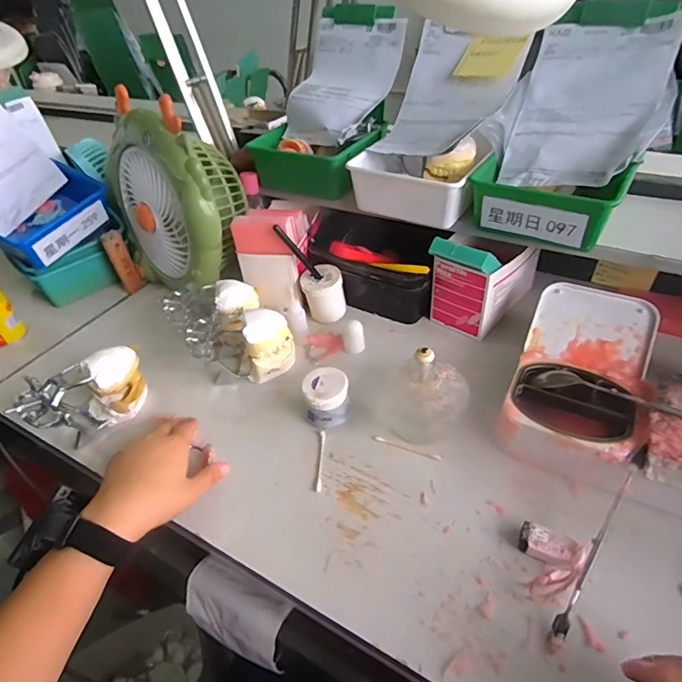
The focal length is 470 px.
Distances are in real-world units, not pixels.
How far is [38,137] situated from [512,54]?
70.5cm

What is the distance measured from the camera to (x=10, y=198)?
2.336 ft

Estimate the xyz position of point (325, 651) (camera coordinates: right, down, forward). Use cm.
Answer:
(-1.4, 28.9, 43.4)

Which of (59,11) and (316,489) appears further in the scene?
(59,11)

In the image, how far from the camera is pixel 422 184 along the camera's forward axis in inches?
21.50

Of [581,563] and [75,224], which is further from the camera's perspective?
[75,224]

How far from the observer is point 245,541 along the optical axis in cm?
42.9

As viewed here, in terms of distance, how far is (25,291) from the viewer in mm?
787

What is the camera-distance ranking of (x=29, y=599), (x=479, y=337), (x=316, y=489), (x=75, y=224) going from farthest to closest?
(x=75, y=224) > (x=479, y=337) > (x=316, y=489) > (x=29, y=599)

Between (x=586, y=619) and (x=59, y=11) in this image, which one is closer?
(x=586, y=619)

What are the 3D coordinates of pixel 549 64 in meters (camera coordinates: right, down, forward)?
(0.244, -0.323, 0.546)

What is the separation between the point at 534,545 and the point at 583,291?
11.91 inches

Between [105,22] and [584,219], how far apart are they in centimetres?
141.0

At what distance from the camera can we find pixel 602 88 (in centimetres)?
50.5

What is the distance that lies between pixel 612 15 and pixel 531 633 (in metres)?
0.617

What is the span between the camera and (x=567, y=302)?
0.551m

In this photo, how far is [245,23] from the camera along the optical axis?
71.46 inches

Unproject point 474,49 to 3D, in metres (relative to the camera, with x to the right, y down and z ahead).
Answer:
(0.163, -0.354, 0.567)

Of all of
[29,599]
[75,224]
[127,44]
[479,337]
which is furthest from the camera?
[127,44]

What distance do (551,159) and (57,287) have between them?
0.714 metres

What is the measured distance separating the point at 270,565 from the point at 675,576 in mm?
335

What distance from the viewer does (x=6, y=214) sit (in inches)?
28.11

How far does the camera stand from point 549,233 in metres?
0.502
